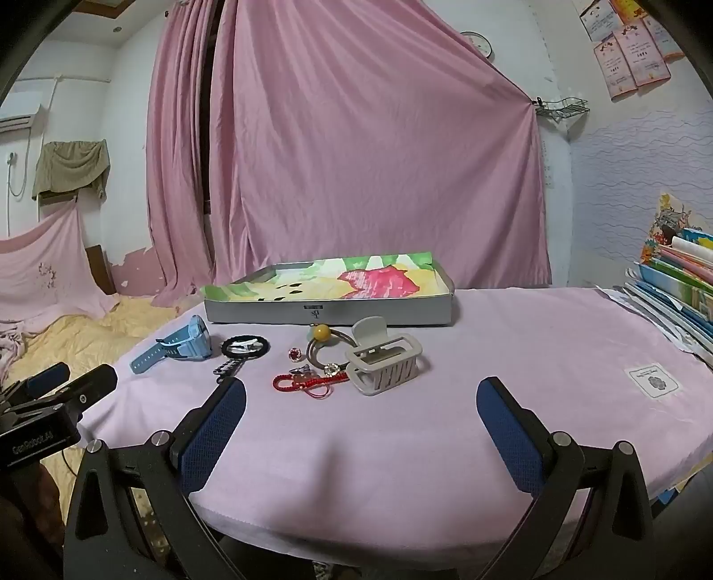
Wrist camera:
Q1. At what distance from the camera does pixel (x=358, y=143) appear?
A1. approx. 1.035 metres

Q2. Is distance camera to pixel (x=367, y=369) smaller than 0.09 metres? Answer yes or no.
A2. no

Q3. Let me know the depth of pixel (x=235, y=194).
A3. approx. 1.091 metres

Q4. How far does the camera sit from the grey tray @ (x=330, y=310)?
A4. approx. 0.317 metres

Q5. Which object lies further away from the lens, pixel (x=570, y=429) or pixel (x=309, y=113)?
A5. pixel (x=309, y=113)

